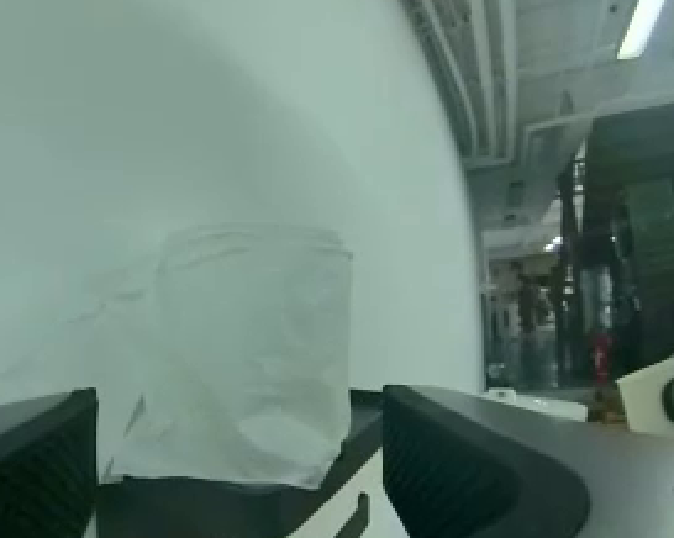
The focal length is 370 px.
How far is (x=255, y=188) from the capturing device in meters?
0.272

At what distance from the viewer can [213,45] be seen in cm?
23.2

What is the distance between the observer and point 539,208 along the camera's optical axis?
4.549 m

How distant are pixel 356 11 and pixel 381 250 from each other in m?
0.497

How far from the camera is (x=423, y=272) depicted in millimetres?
883

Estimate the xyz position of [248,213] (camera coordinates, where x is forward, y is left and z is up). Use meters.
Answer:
(0.259, 0.063, 0.040)

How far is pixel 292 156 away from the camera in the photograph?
1.086 ft

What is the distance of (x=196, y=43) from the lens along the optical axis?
214 millimetres

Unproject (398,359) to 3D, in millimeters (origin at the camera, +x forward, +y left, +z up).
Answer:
(631, -104, -149)

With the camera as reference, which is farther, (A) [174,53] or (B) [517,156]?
(B) [517,156]

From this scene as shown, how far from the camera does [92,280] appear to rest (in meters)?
0.142

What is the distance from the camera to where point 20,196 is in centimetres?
11.1

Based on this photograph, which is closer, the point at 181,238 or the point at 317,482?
the point at 317,482

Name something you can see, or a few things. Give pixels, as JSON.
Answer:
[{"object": "roll", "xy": [257, 344]}]

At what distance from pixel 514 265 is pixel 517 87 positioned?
2.551 meters

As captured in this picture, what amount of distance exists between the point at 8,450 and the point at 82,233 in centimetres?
12.3

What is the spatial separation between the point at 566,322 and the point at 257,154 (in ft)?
15.613

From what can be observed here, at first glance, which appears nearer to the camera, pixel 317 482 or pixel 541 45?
pixel 317 482
